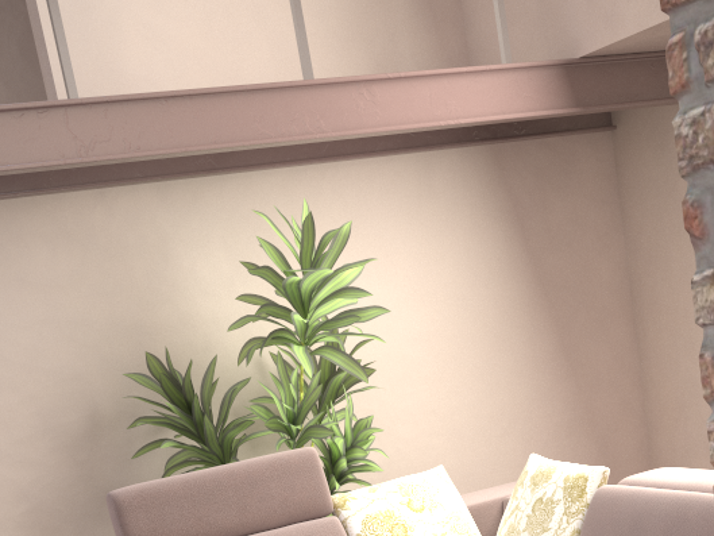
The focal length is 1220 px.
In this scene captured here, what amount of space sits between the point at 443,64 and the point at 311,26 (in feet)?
2.16

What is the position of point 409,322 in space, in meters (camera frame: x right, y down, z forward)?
(0.24, 0.24, 5.71)

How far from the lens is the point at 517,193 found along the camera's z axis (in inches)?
237

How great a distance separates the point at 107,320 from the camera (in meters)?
5.13

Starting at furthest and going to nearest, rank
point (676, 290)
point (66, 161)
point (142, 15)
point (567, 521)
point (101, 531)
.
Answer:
1. point (676, 290)
2. point (142, 15)
3. point (101, 531)
4. point (66, 161)
5. point (567, 521)

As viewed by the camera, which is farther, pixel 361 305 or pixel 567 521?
pixel 361 305

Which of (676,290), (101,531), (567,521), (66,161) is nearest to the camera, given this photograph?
(567,521)

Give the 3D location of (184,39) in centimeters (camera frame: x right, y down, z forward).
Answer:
(-70, -90, 550)

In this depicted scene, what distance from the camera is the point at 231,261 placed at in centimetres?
538

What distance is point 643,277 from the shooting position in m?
6.16

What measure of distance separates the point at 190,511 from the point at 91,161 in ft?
4.01

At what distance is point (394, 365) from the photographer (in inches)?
223

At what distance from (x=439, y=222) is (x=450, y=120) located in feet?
2.83

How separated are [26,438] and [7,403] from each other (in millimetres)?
152

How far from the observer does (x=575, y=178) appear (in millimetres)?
6166

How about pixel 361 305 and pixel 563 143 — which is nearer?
pixel 361 305

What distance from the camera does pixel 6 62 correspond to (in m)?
6.91

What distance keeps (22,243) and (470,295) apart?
2.02 meters

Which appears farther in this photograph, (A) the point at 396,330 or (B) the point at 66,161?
(A) the point at 396,330

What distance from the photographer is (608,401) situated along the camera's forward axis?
6.14 m

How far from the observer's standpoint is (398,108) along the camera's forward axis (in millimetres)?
4979

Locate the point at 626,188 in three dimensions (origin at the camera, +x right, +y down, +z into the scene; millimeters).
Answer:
(1318, -377, 6205)

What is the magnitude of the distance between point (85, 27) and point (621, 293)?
9.03ft
